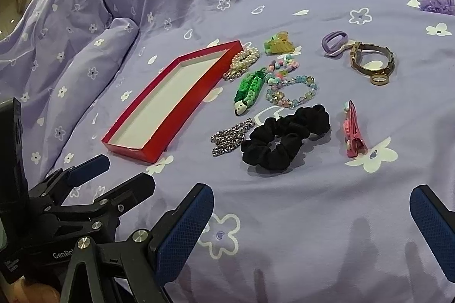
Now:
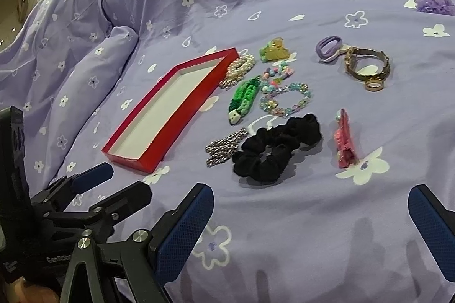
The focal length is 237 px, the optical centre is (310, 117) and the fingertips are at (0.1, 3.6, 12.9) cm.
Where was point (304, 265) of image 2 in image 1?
[312, 254]
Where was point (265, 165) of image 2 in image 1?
[275, 154]
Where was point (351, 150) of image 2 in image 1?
[360, 140]
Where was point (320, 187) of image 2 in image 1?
[330, 174]
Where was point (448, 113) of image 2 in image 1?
[450, 107]
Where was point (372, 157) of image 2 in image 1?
[380, 146]
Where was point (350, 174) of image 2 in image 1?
[359, 163]
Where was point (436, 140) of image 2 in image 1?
[440, 132]
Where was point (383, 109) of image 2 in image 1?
[388, 103]
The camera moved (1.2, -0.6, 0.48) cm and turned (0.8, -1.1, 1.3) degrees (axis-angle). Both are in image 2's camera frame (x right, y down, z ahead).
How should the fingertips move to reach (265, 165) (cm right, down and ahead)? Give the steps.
Same point in image 1: (275, 154)
Lens distortion: small
Corrected for the turn = (275, 154) rotated by (-0.8, 1.1, -1.3) degrees = (280, 158)
Shift in x = 280 − 265 = 15 px
Pixels from centre = 280 − 310 = -30 px
Depth = (focal length × move right − pixels from centre × move ahead) ÷ shift = (237 × 1.2 − (-30) × 0.48) ÷ 15 = (284.4 − (-14.4)) ÷ 15 = 298.8 ÷ 15 = 19.9 cm
Right of the camera = (x − centre x) × depth ÷ focal length = (265 − 310) × 19.9 ÷ 237 = -3.8 cm
Down from the camera = (y − centre y) × depth ÷ focal length = (165 − 117) × 19.9 ÷ 237 = 4.0 cm
Offset = (right, down, depth) − fingertips = (-3.8, 4.0, 19.9) − (0.1, 3.6, 12.9) = (-3.9, 0.4, 7.0) cm
Is that point where the fingertips would close? no
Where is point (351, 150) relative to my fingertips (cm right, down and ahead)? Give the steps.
Same point in image 1: (360, 140)
Lens distortion: small
Corrected for the turn = (360, 140) rotated by (-0.8, 1.1, -1.3) degrees = (365, 142)
Shift in x = 365 − 351 = 14 px
Pixels from centre = 365 − 310 = 55 px
Depth = (focal length × move right − pixels from centre × move ahead) ÷ shift = (237 × 1.2 − 55 × 0.48) ÷ 14 = (284.4 − 26.4) ÷ 14 = 258 ÷ 14 = 18.4 cm
Right of the camera = (x − centre x) × depth ÷ focal length = (351 − 310) × 18.4 ÷ 237 = 3.2 cm
Down from the camera = (y − centre y) × depth ÷ focal length = (150 − 117) × 18.4 ÷ 237 = 2.6 cm
Offset = (right, down, depth) − fingertips = (3.2, 2.6, 18.4) − (0.1, 3.6, 12.9) = (3.1, -1.0, 5.5) cm
Is that point where the fingertips would close? no
